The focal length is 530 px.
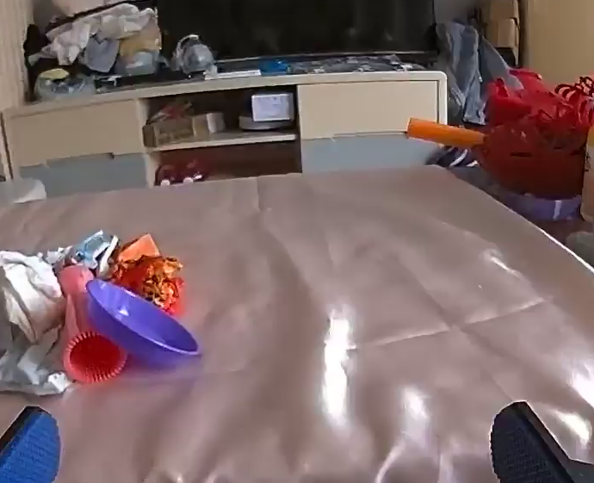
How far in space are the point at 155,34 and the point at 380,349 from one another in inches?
71.03

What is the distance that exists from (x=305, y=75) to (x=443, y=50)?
0.627 m

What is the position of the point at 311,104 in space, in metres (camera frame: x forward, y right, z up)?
(1.633, 0.047, 0.431)

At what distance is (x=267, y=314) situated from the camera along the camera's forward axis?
0.352 m

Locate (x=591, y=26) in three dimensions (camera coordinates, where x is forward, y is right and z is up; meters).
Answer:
(1.609, 1.080, 0.792)

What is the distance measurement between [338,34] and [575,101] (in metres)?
1.555

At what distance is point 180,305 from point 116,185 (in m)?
1.436

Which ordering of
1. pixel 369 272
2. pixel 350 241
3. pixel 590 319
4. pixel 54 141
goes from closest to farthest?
pixel 590 319, pixel 369 272, pixel 350 241, pixel 54 141

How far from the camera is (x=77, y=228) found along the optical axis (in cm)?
54.9

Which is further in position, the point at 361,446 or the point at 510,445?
the point at 361,446

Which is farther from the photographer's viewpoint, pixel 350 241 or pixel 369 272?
pixel 350 241

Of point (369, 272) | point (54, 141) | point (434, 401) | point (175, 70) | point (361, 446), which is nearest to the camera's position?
point (361, 446)

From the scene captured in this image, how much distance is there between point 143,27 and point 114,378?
1.781 meters

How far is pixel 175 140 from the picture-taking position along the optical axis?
5.626 ft

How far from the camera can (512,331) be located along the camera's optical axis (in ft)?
1.014

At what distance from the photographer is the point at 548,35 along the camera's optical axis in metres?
1.725

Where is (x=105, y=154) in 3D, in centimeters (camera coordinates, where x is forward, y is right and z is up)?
(165.1, -62.6, 29.1)

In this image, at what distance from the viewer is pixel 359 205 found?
1.836ft

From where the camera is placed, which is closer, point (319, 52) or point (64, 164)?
point (64, 164)

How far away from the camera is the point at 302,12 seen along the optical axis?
1911 millimetres

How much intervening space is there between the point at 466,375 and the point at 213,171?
5.385 ft

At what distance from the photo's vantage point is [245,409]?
10.21 inches

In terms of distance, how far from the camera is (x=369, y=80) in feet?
5.289
